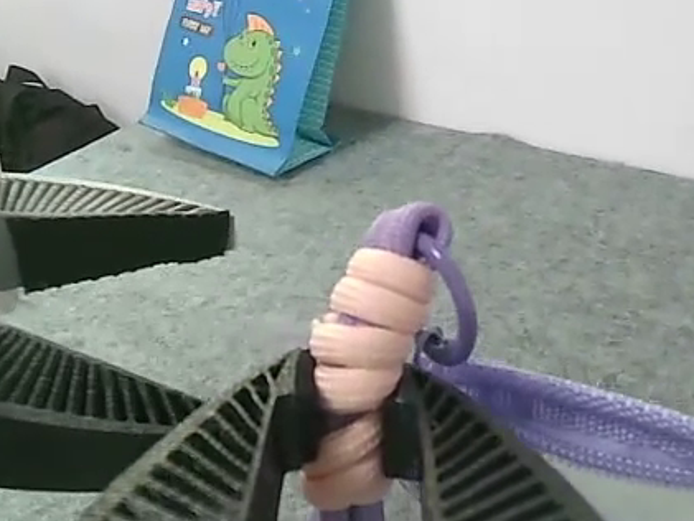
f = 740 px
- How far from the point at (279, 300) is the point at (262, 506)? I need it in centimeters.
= 39.6
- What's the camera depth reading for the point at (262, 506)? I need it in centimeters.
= 10.3
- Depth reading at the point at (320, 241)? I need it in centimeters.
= 54.7
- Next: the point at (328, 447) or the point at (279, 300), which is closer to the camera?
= point at (328, 447)
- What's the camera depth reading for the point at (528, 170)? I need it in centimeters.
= 58.5
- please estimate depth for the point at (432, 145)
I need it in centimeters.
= 64.6
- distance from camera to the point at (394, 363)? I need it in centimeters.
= 12.1
